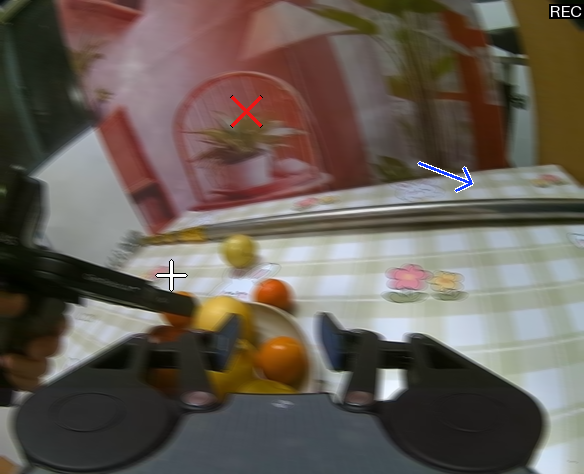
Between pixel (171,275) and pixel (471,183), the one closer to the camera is pixel (471,183).
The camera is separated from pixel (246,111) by 0.65 m.
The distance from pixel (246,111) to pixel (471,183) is 0.57 m.
